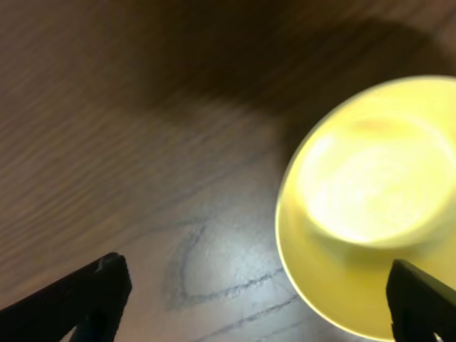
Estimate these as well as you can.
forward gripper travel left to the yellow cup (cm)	7.9
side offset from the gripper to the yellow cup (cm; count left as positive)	-9.1
